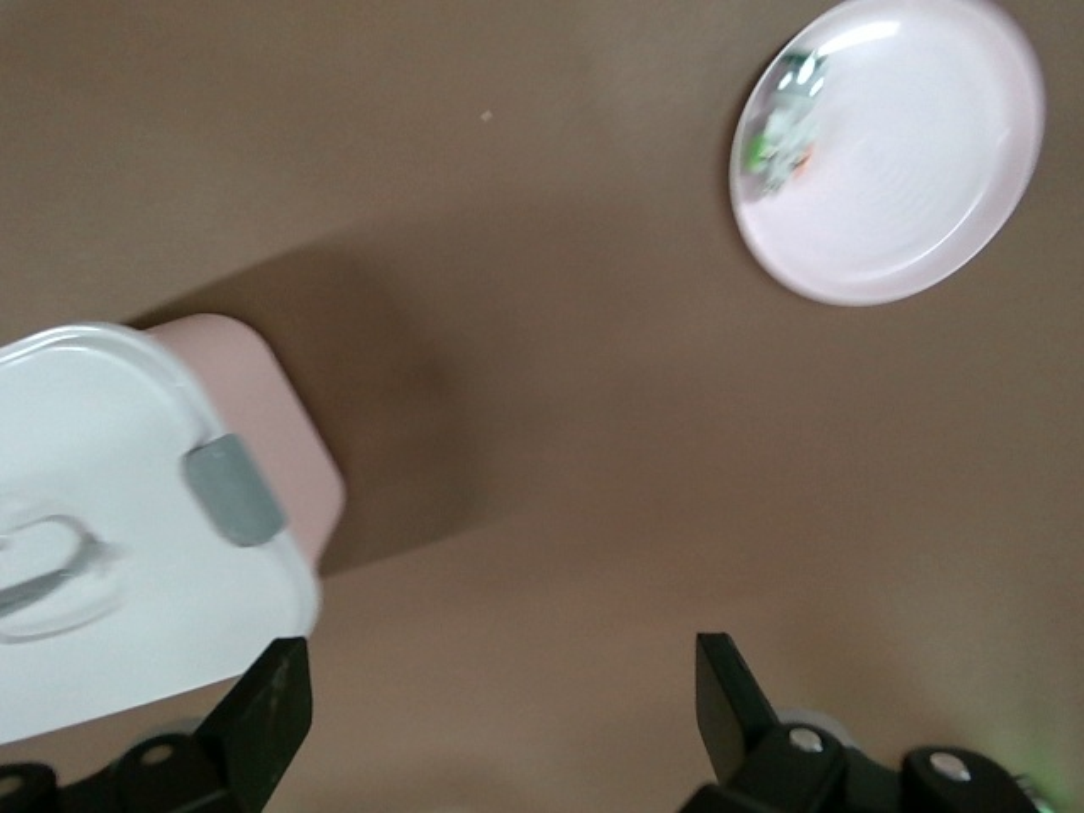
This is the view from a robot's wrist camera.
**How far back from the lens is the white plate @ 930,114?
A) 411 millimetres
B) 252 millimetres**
A

